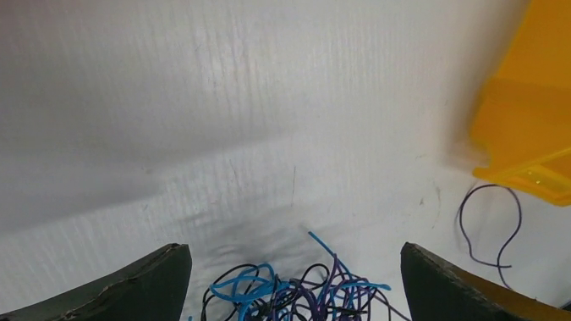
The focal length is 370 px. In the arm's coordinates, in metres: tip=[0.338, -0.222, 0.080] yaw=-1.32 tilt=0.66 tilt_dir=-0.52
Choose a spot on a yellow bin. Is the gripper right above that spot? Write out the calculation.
Yellow bin: at (560, 129)
Where the gripper would land: (244, 201)
Error right in the image: about 0.162 m
Error up in the image: about 0.036 m
Image right, in the arm's axes = (cos(yaw), sin(yaw)) = (cos(-1.32), sin(-1.32)) = (0.248, -0.969)
Image up, in the arm's axes = (-sin(yaw), cos(yaw)) = (0.969, 0.248)
Move = error right * image right + error up * image up = 0.162 * (0.248, -0.969) + 0.036 * (0.969, 0.248) = (0.075, -0.148) m
New position = tip + move = (0.338, -0.222) + (0.075, -0.148) = (0.413, -0.370) m
Length of the move = sqrt(0.075^2 + (-0.148)^2) = 0.166 m
Lined up (within 0.02 m)? 0.166 >= 0.02, so no
